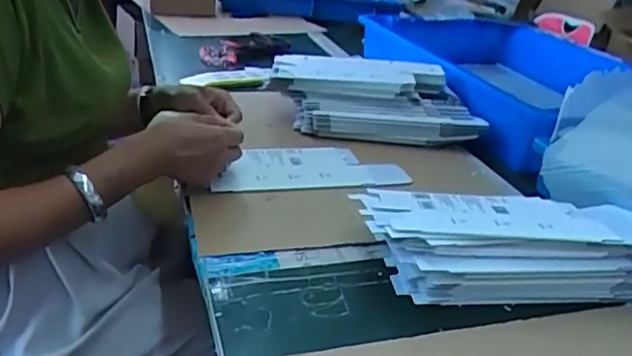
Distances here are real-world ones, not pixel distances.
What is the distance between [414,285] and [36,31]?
45.1cm

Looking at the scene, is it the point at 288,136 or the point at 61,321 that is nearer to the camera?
the point at 61,321

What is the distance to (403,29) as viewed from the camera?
130.8 cm

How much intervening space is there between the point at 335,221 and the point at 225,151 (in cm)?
16.9

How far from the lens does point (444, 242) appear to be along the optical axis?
1.737 ft

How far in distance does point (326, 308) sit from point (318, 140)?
1.279ft

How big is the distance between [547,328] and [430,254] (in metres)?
0.130

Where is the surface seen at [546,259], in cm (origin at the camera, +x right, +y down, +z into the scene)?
(21.9, 7.7, 54.9)

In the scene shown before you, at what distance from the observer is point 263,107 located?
3.202ft

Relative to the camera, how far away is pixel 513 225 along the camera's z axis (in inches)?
21.82

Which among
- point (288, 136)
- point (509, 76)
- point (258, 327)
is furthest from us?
point (509, 76)

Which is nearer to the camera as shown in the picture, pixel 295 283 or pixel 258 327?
pixel 258 327

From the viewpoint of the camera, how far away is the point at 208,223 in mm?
712

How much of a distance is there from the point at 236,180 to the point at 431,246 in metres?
0.303

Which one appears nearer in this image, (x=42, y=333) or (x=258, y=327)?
(x=258, y=327)

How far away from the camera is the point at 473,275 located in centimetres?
53.8

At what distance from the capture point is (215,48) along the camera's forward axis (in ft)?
4.068

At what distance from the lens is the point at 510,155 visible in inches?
35.46

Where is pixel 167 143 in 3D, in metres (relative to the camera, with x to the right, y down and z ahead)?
(-0.167, -0.039, 0.651)

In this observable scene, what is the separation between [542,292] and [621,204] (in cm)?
16.4

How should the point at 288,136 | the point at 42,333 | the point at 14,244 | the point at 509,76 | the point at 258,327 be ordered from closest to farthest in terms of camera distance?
the point at 258,327 < the point at 14,244 < the point at 42,333 < the point at 288,136 < the point at 509,76

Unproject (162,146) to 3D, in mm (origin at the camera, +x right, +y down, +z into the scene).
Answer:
(-171, -35, 645)

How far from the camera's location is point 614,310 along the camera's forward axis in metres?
0.573
